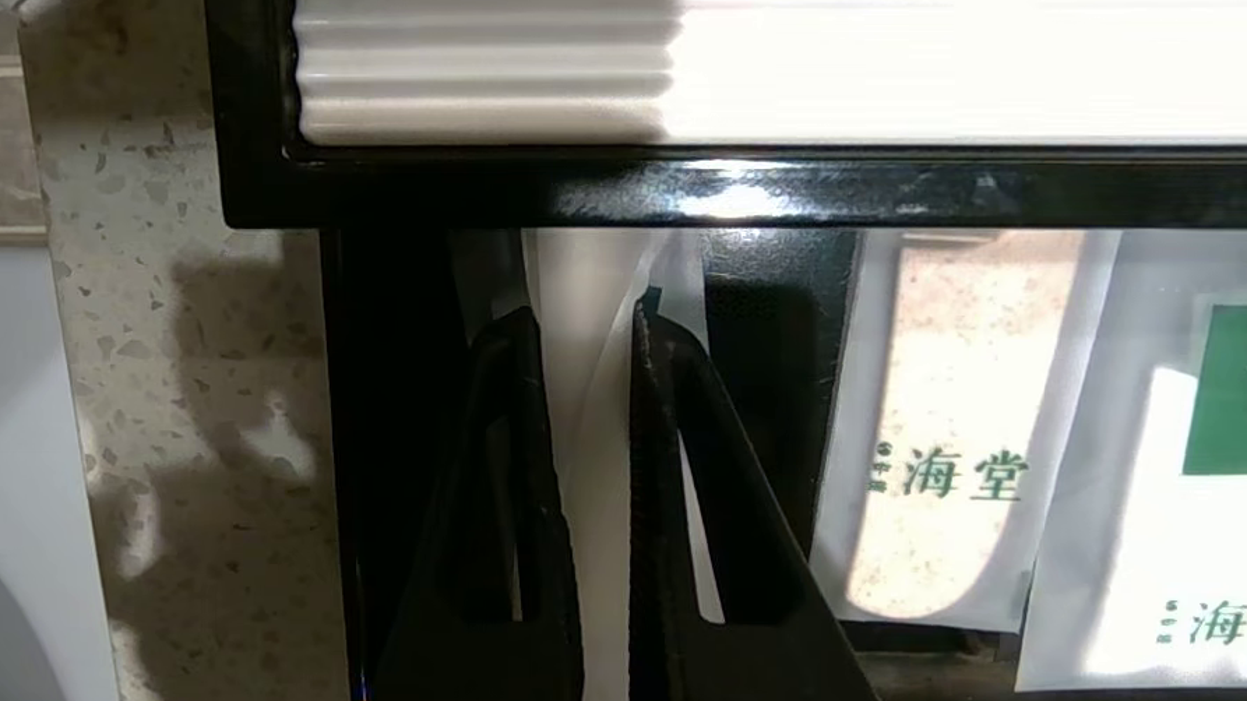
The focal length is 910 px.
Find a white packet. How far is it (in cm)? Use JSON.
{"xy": [976, 303], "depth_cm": 14.0}
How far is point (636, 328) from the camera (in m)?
0.131
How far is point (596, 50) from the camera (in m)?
0.103
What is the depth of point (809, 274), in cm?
14.1
